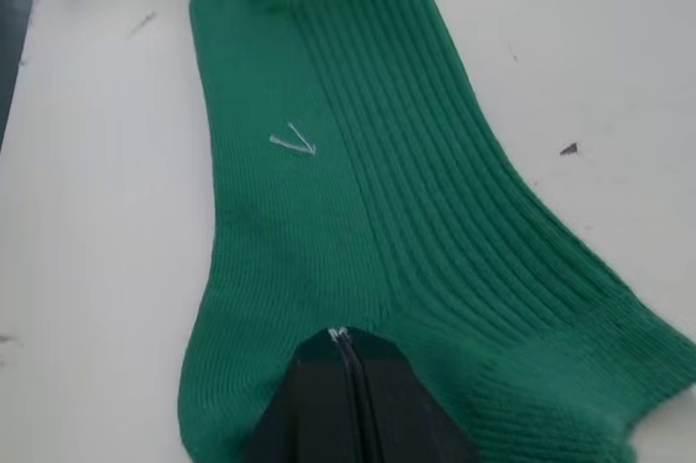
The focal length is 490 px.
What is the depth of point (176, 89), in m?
0.155
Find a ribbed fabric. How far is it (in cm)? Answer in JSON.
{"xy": [399, 185], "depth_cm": 12.3}
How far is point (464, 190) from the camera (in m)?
0.120
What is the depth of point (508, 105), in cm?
14.4
